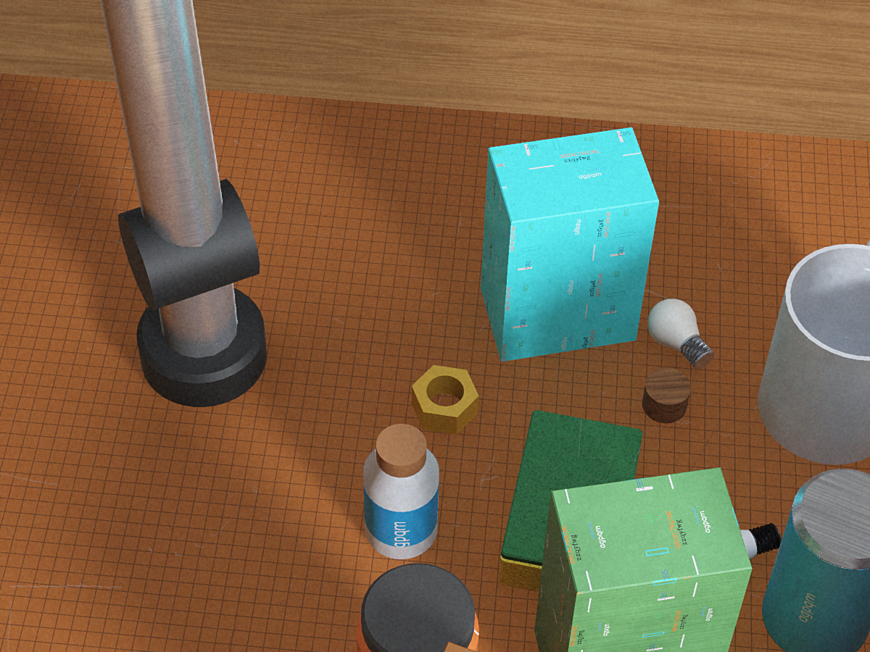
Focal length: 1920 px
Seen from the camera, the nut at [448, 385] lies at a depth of 1.27 m.
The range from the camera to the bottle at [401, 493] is 1.14 m.
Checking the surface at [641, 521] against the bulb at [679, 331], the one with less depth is the surface at [641, 521].
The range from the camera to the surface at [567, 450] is 1.20 m.
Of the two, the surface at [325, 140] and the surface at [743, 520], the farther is the surface at [325, 140].
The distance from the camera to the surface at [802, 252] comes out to 1.36 m.
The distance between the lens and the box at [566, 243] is 1.20 m.
